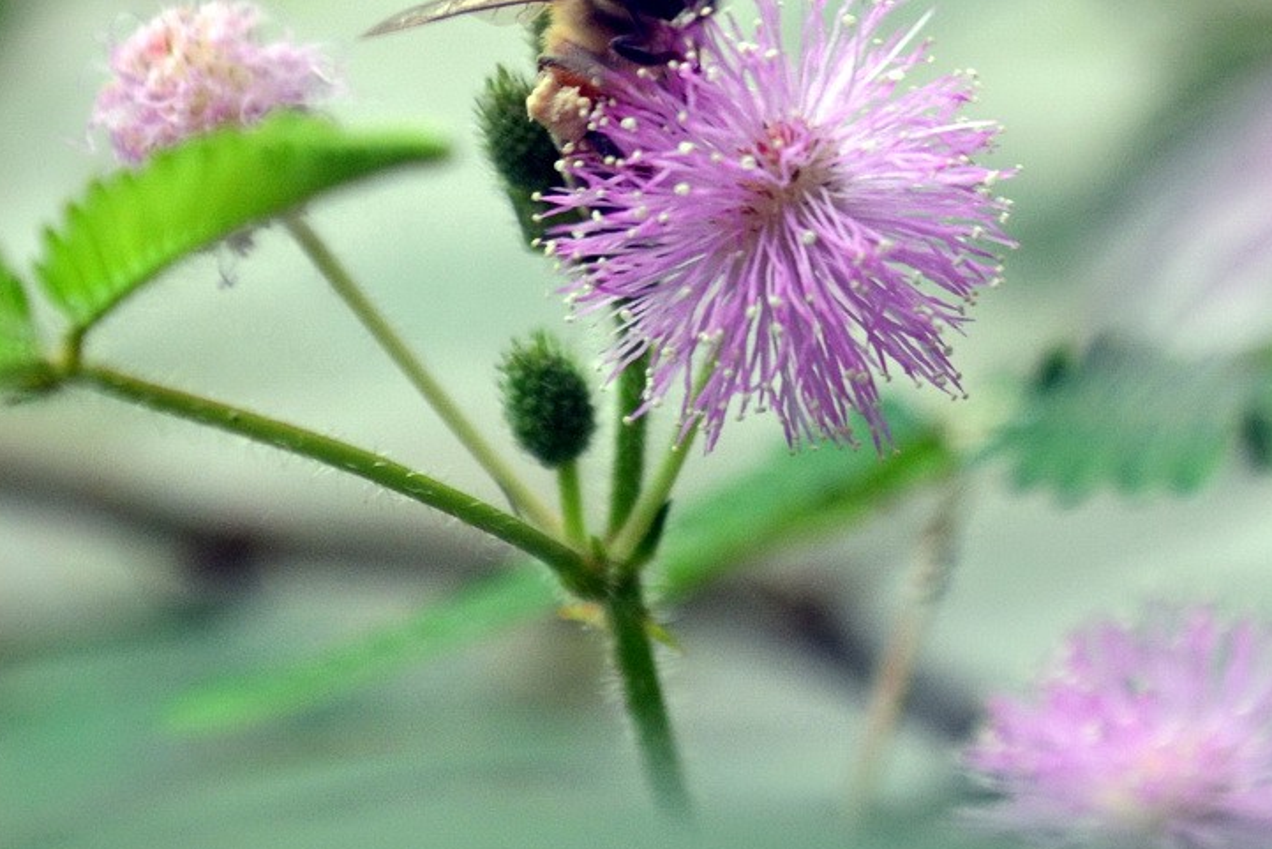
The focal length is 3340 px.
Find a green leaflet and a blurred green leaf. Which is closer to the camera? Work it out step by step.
Green leaflet: pixel (202, 203), depth ≈ 11.0 cm
Blurred green leaf: pixel (530, 592), depth ≈ 13.7 cm
Comparison: 11.0 < 13.7
Answer: green leaflet
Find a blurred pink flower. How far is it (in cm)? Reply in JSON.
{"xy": [202, 75], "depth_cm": 12.3}
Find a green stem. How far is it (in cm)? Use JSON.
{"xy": [350, 466], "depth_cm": 11.6}
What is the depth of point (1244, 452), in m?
0.148
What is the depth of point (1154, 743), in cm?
13.0
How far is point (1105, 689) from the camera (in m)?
0.134
